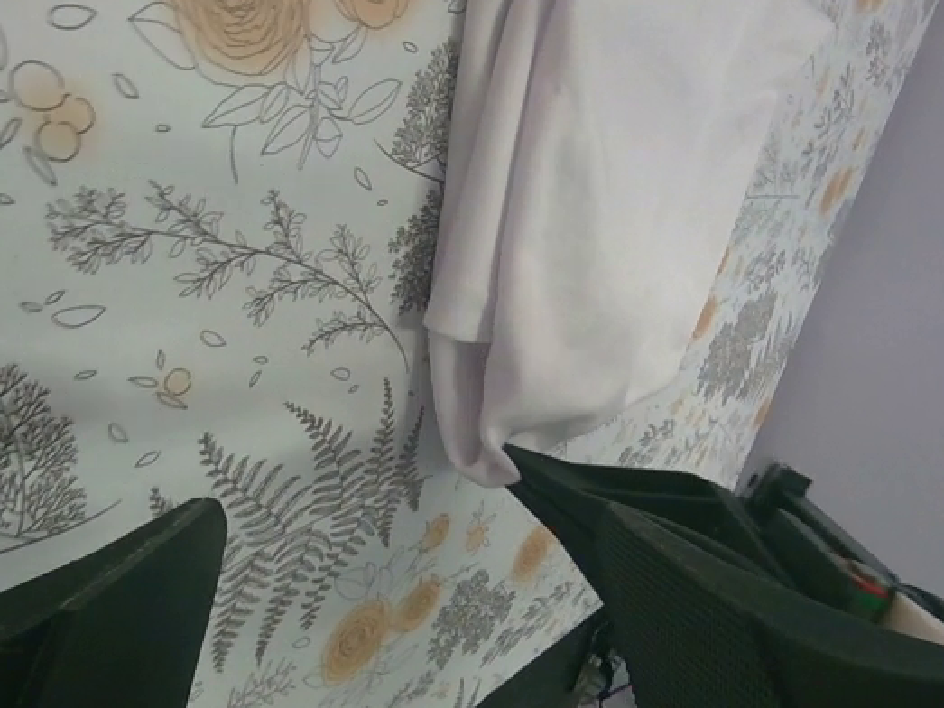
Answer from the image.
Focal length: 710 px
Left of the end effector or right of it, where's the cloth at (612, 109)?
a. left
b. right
b. right
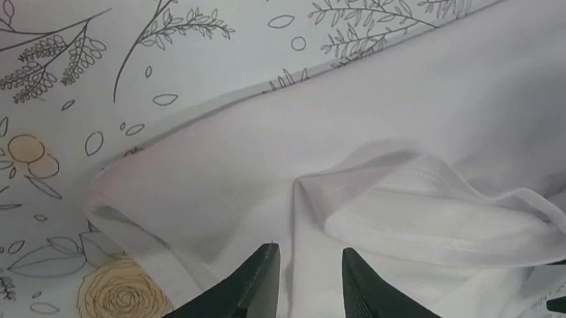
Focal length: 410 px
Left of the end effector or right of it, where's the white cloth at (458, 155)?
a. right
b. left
a. right
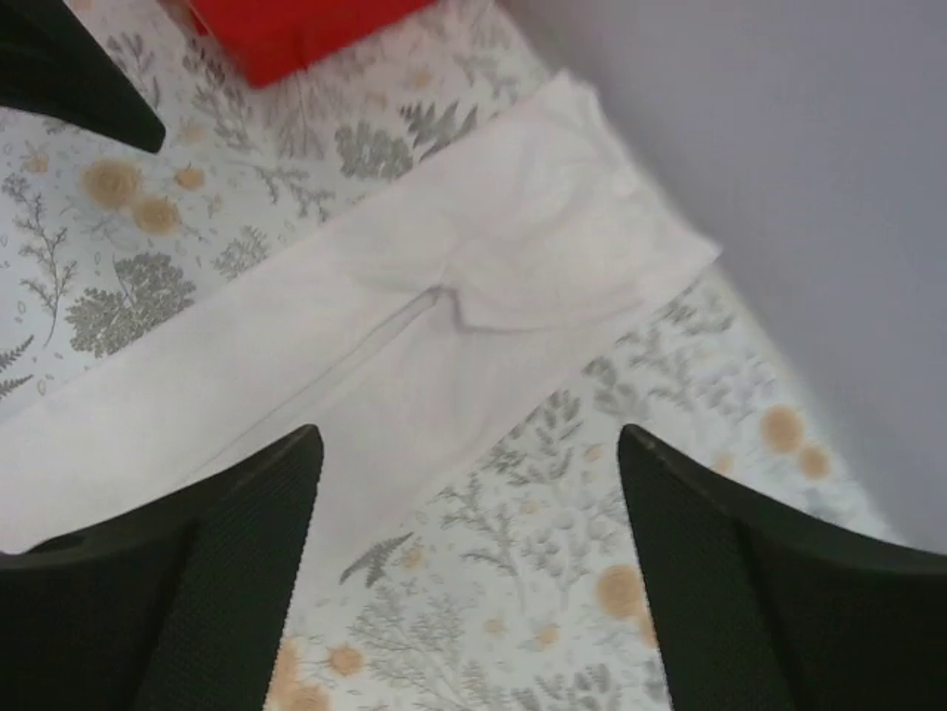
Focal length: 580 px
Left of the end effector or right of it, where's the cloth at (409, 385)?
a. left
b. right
a. left
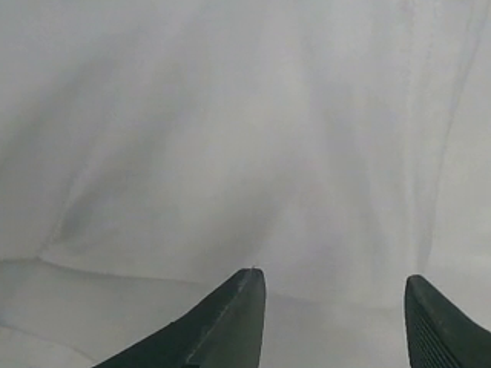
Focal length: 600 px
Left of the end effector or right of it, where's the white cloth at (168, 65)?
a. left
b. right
a. left
